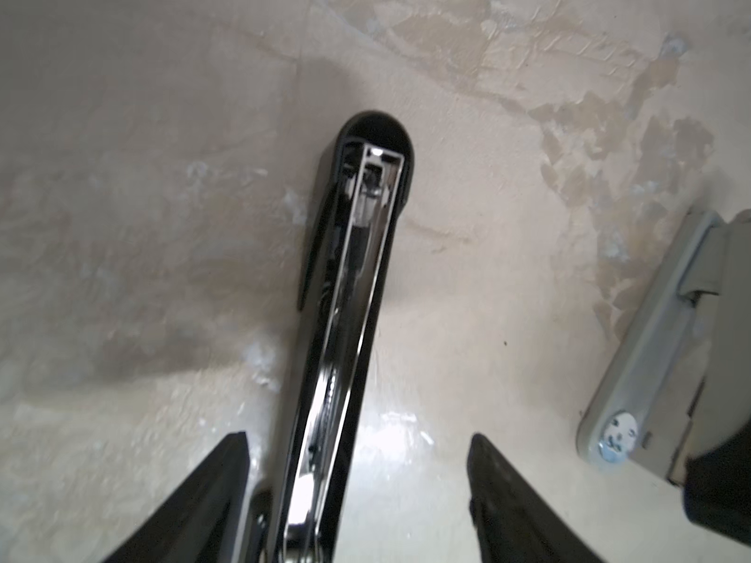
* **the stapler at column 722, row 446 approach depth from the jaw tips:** 30 millimeters
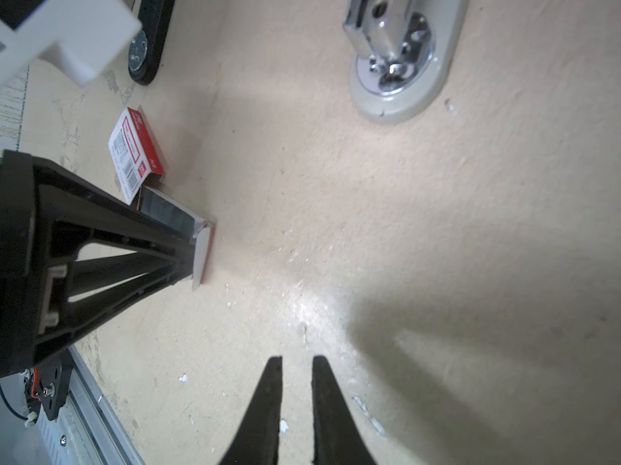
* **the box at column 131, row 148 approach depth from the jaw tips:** 149 millimeters
